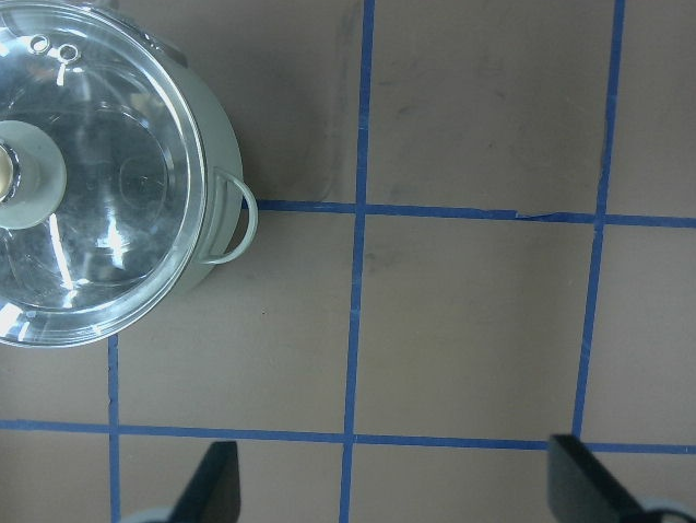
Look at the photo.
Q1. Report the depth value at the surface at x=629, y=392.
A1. roughly 20.4in

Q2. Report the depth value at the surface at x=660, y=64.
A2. roughly 18.7in

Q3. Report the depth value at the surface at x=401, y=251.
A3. roughly 19.7in

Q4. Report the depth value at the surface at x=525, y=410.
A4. roughly 20.5in

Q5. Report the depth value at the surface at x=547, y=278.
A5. roughly 19.8in

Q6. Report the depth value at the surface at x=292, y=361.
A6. roughly 20.3in

